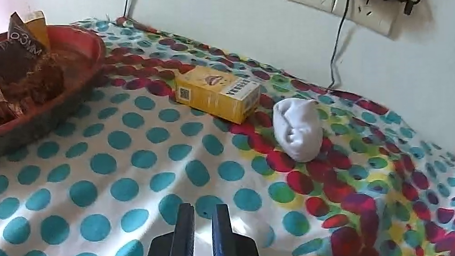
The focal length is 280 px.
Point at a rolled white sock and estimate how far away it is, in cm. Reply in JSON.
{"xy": [298, 129], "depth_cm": 25.7}
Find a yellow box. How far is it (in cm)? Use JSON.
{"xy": [217, 97], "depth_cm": 29.9}
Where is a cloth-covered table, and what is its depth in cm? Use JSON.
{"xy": [112, 187], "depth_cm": 23.1}
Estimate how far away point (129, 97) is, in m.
0.328
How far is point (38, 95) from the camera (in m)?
0.267
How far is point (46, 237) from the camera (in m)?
0.184
